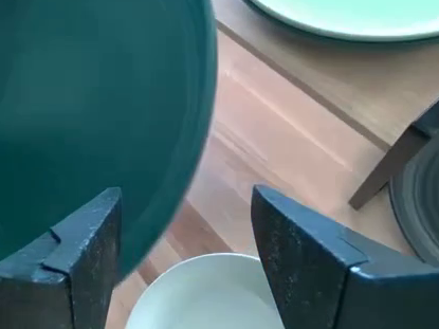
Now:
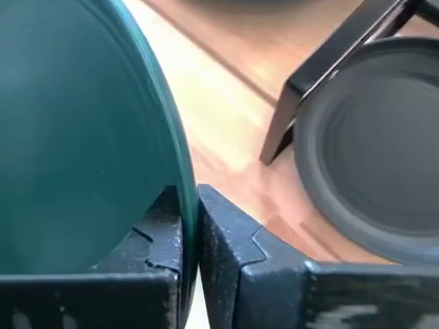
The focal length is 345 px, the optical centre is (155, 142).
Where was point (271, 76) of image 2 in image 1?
[381, 119]
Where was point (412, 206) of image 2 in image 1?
out of view
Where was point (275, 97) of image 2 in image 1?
[387, 140]
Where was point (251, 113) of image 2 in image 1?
[337, 154]
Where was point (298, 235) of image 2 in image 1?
hidden
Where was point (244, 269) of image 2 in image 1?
on the gripper
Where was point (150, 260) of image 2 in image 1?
on the gripper
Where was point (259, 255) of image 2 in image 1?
on the gripper
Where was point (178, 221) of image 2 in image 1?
on the gripper
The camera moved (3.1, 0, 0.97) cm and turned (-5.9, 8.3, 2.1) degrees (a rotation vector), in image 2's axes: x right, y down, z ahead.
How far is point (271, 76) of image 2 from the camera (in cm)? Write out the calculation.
Same point in image 1: (381, 119)
Lens distortion: small
Corrected for the turn = (381, 119) rotated by (5.9, -8.3, -2.1) degrees = (316, 79)
Disparity in x = 316 - 271 = 45 px
Pixels from centre = 316 - 155 = 161 px
Depth = (focal length · move right - pixels from centre · move ahead) / disparity = (345 · 3.1 - 161 · 0.97) / 45 = (1069.5 - 156.17) / 45 = 913.33 / 45 = 20.3 cm
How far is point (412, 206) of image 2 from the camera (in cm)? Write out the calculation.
Same point in image 1: out of view, so can't triangulate
Estimated depth ≈ 28.8 cm
